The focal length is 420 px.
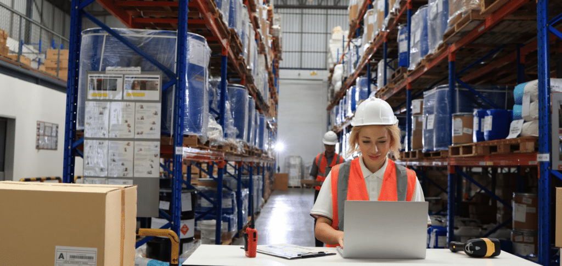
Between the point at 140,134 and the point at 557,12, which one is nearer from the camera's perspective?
the point at 140,134

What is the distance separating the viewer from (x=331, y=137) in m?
6.22

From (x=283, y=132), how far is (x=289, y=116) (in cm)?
97

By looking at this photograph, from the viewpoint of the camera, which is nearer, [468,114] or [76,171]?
[468,114]

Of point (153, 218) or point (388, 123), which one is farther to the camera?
point (153, 218)

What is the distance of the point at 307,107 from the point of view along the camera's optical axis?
23.8 m

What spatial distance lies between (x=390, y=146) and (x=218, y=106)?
378cm

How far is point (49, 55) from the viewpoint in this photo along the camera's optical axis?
11.5m

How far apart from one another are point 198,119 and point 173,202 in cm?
80

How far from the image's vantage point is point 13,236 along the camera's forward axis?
1.71m

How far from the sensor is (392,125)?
2.59 meters

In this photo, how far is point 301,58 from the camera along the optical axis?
24953mm

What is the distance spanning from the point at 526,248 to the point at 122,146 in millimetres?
4314

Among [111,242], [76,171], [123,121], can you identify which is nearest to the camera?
[111,242]

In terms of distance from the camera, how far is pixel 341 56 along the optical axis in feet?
58.3

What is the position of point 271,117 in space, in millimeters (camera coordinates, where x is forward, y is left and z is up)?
(16422, 354, 601)

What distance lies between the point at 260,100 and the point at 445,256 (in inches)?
362

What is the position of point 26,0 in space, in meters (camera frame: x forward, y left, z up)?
(18.06, 10.97, 5.69)

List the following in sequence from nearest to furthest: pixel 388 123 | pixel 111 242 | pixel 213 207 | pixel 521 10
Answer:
pixel 111 242 < pixel 388 123 < pixel 521 10 < pixel 213 207

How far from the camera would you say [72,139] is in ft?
12.2

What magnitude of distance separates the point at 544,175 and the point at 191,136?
3065 mm

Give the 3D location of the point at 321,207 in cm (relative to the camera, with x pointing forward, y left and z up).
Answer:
(261, -25, -46)

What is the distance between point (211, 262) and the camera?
1.85 meters
